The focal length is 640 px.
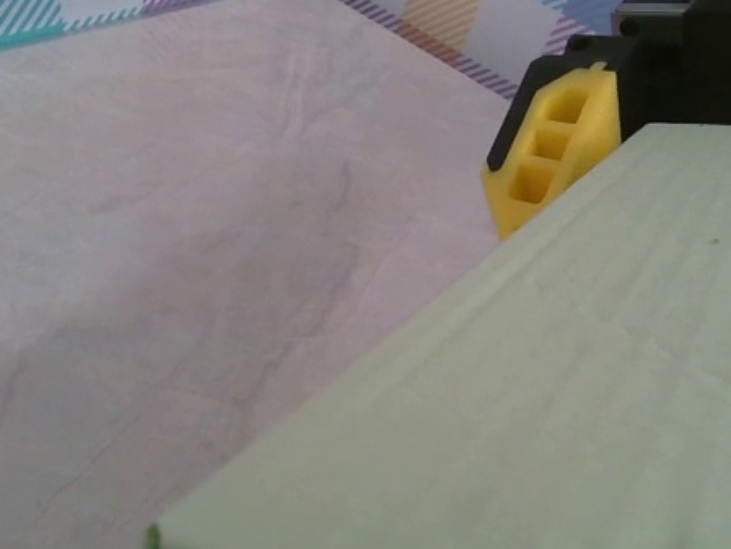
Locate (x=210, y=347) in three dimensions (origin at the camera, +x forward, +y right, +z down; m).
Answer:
(0.349, -0.084, 0.040)

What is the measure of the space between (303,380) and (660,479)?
311 millimetres

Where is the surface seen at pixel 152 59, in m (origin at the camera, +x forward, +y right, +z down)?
(0.541, -0.177, -0.178)

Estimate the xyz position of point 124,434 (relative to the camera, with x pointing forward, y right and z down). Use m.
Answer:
(0.301, -0.115, 0.076)

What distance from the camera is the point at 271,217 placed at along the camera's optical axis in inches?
17.30

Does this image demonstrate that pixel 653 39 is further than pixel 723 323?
Yes

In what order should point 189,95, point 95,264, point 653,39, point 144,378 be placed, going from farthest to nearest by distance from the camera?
1. point 189,95
2. point 95,264
3. point 144,378
4. point 653,39

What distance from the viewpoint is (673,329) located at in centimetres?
6.6

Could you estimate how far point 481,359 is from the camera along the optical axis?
63 millimetres

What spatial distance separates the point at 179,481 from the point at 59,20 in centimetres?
44.8

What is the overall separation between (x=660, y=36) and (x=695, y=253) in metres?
0.122

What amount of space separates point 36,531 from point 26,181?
230 mm

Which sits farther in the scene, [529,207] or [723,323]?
[529,207]

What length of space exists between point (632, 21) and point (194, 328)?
262mm

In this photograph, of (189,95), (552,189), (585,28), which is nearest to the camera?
(552,189)

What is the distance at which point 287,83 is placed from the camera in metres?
0.572

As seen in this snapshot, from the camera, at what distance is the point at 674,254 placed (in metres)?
0.086

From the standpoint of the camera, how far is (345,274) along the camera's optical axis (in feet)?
1.372

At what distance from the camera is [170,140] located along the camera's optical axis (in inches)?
18.49

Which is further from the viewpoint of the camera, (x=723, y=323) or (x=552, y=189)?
(x=552, y=189)

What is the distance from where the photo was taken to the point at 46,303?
1.120ft

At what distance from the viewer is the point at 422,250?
457 millimetres

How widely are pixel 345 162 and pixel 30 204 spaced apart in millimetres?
228
